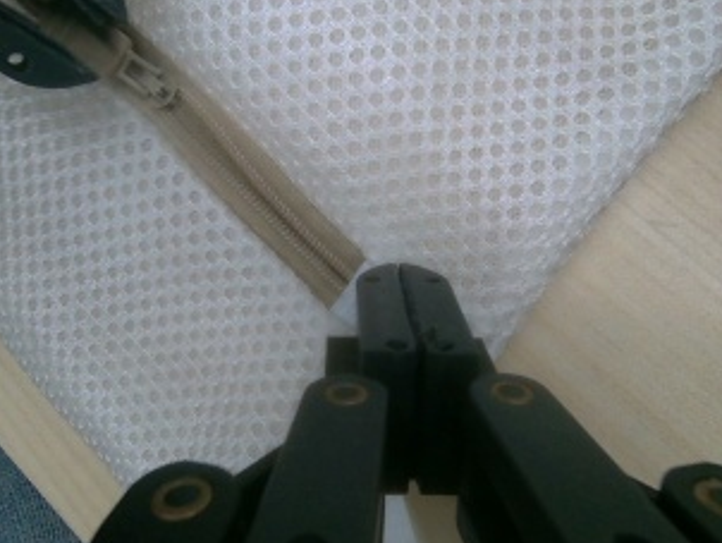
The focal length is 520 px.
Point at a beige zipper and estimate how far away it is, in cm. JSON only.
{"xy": [209, 137], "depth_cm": 11.7}
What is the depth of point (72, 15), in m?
0.100
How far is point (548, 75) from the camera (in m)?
0.106
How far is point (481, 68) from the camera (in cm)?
10.8
